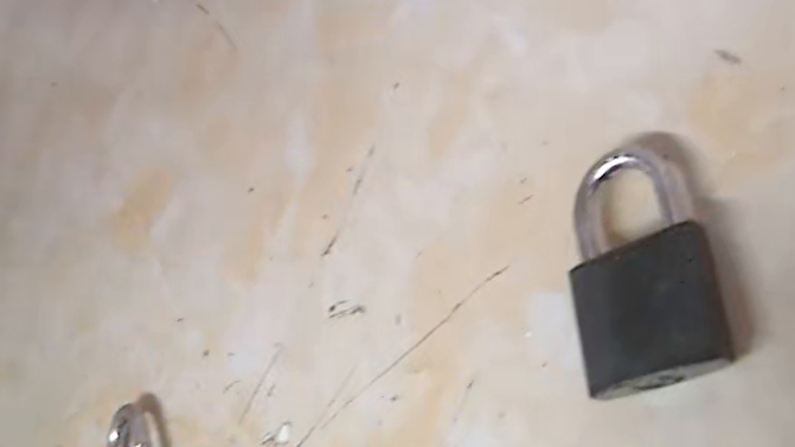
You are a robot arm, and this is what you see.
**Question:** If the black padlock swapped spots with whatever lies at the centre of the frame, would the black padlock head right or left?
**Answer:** left

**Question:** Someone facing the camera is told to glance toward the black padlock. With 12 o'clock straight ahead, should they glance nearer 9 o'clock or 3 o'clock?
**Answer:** 9 o'clock

